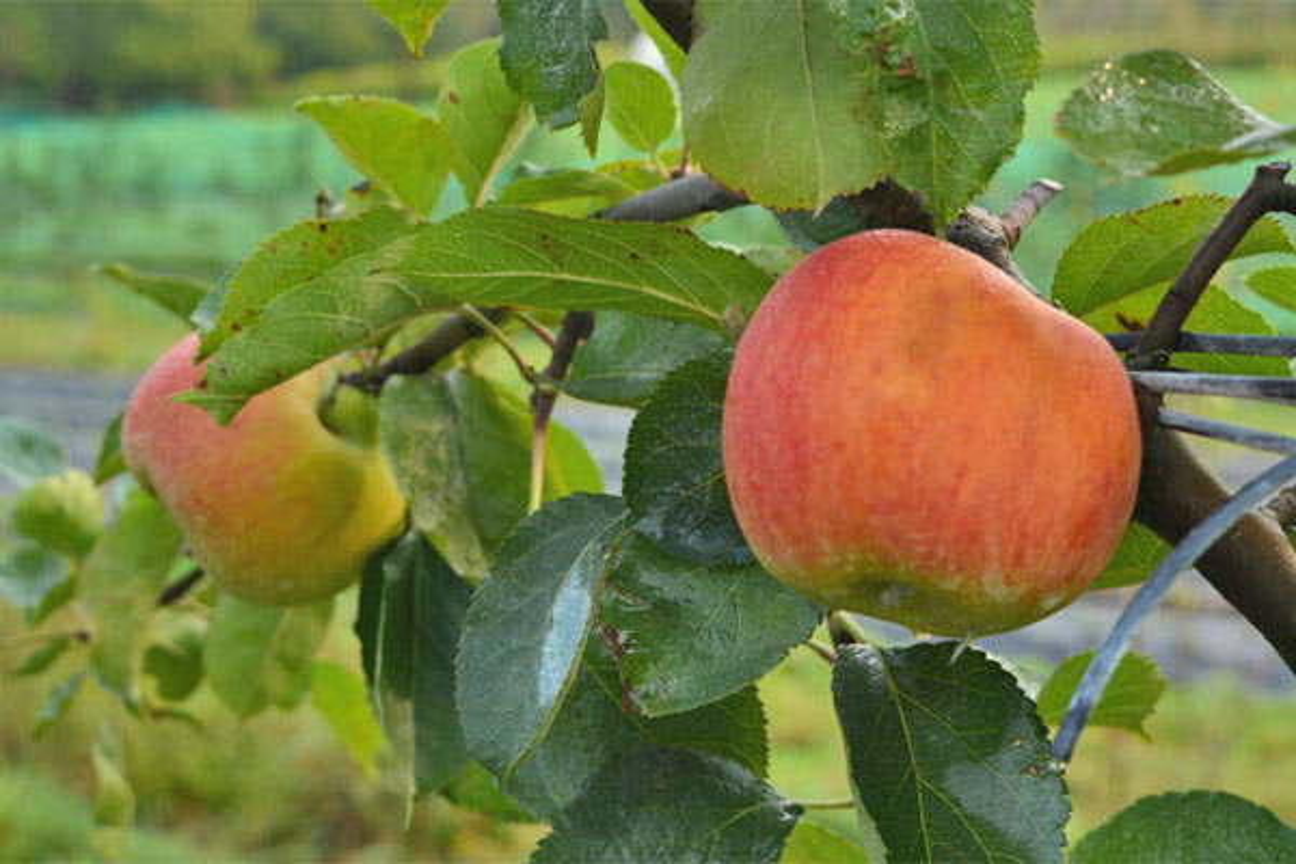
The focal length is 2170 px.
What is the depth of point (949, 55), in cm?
38.7
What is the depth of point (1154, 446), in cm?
41.1
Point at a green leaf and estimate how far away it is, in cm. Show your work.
Pixel: (482, 277)
Endpoints: (184, 398), (759, 268)
Size in the image = √((759 − 184)² + (398 − 268)²) = 590 px
True size ≈ 12.1 cm
Distance = focal length × true size / size in the image = 2170 × 12.1 / 590 = 44.5 cm
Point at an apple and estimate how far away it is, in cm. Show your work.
Pixel: (925, 439)
Endpoints: (748, 331), (1115, 547)
Size in the image = √((1115 − 748)² + (547 − 331)²) = 426 px
True size ≈ 7.5 cm
Distance = focal length × true size / size in the image = 2170 × 7.5 / 426 = 38.2 cm
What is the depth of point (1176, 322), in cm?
41.1
